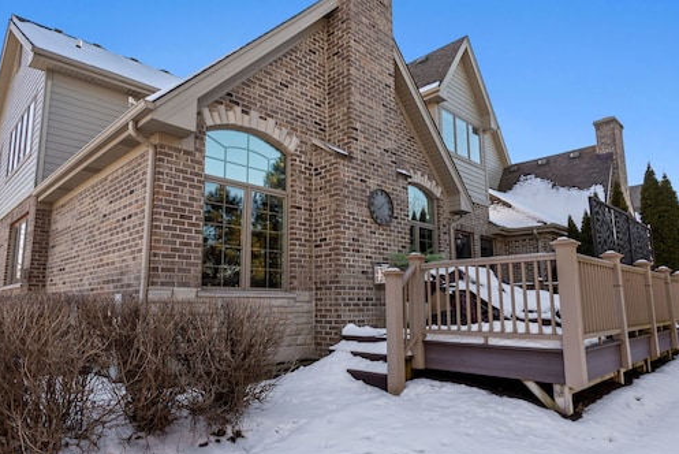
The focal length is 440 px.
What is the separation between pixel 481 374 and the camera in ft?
15.4

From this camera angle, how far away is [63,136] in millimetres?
9228

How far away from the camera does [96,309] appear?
3.73 metres

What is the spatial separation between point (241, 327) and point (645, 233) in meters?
9.51

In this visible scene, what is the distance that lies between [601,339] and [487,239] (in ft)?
26.4

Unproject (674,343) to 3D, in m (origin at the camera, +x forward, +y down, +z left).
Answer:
(7.76, 1.99, -5.67)

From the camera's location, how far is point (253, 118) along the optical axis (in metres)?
6.52

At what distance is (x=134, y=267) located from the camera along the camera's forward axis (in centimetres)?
541

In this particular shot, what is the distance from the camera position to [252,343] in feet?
12.8

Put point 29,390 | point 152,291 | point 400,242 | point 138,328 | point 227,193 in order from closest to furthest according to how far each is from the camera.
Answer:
point 29,390
point 138,328
point 152,291
point 227,193
point 400,242

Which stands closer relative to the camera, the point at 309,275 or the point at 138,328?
the point at 138,328

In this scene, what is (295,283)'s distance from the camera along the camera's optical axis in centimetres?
671

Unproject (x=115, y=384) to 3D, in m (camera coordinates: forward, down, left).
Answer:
(3.26, 1.20, 1.71)

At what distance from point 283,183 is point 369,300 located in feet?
7.50

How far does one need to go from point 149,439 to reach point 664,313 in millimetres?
8152

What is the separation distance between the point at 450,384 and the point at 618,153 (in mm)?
16091

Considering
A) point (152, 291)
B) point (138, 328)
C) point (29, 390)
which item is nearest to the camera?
point (29, 390)

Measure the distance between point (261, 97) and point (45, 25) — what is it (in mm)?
8791

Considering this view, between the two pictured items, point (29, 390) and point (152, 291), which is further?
point (152, 291)

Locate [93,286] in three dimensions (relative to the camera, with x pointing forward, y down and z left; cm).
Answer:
(640, 89, 368)

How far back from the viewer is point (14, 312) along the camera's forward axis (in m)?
2.92

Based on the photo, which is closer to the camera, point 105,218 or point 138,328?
point 138,328

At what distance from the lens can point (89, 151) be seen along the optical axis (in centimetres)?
620
